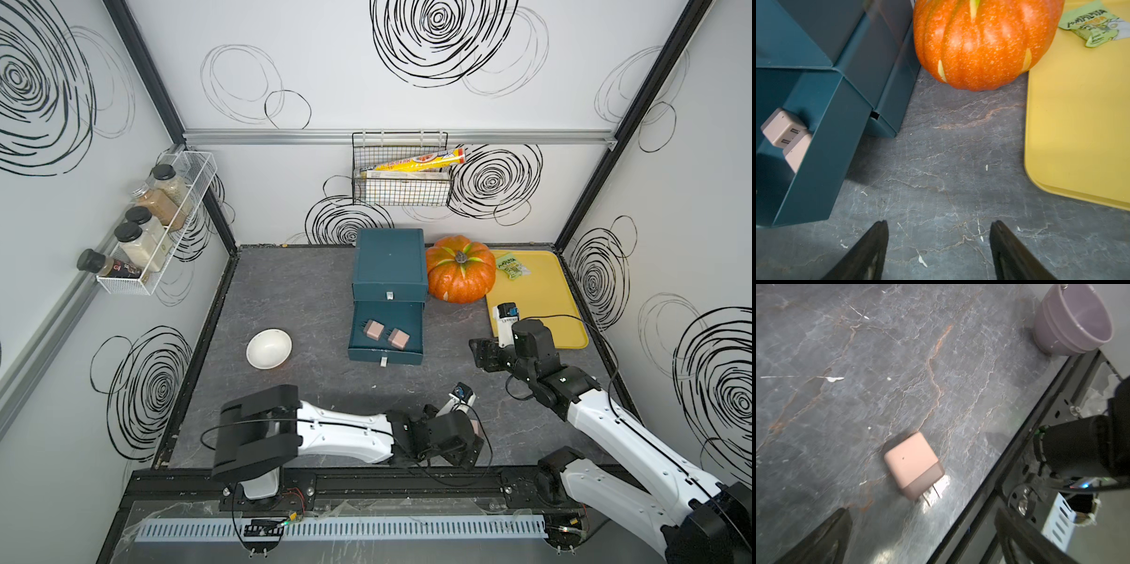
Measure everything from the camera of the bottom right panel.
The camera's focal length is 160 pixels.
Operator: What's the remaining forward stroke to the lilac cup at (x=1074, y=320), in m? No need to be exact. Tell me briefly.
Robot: 0.19 meters ahead.
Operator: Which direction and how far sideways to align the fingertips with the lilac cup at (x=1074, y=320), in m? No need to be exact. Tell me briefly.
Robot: About 0.21 meters right.
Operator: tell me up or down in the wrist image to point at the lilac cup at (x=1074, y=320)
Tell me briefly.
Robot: Looks like up.
